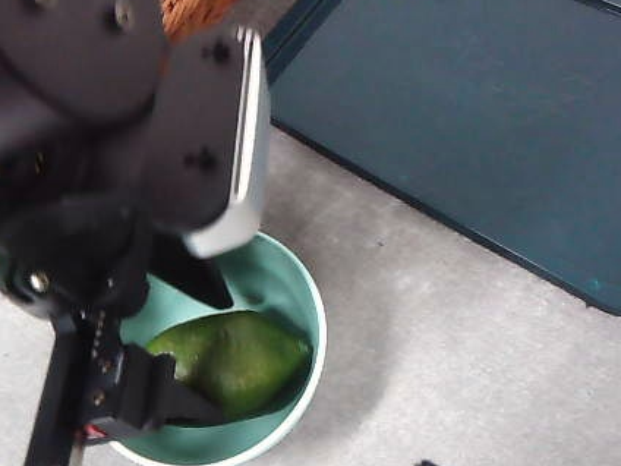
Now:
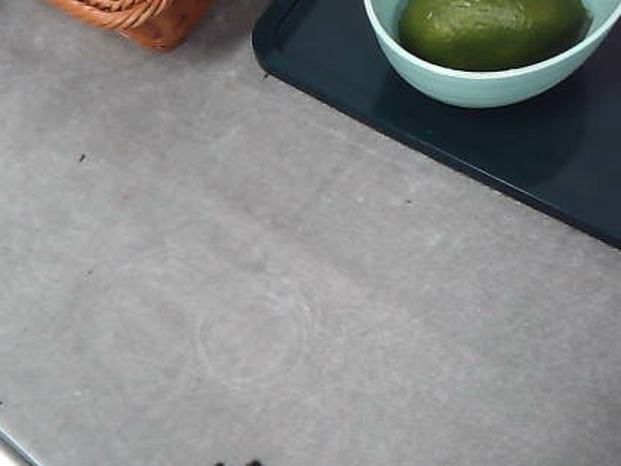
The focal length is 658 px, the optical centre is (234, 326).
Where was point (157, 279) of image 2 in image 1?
hidden
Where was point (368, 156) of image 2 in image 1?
[343, 199]
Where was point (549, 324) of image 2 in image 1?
[508, 372]
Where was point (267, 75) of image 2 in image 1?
hidden
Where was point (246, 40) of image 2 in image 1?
hidden
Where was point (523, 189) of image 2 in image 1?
[488, 239]
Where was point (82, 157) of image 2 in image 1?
hidden
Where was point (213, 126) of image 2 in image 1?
hidden
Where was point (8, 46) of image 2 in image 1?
hidden
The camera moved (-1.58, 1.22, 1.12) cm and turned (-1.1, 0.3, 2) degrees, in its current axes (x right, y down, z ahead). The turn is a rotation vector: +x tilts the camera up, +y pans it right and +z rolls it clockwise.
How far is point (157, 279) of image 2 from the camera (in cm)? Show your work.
Same point in image 1: hidden, so can't triangulate
Depth by eye ≈ 36.5 cm
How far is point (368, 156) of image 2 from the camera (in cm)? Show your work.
Same point in image 1: (343, 199)
Lens distortion: small
With the camera's turn undone = (343, 199) rotated by (1.1, -0.3, -2) degrees = (335, 182)
Disparity in x = 335 - 368 = -33 px
Pixels from centre = 335 - 234 = 101 px
Depth = (focal length · move right - pixels from centre · move ahead) / disparity = (658 · (-1.58) - 101 · 1.12) / (-33) = (-1039.64 - 113.12) / (-33) = -1152.76 / (-33) = 34.9 cm
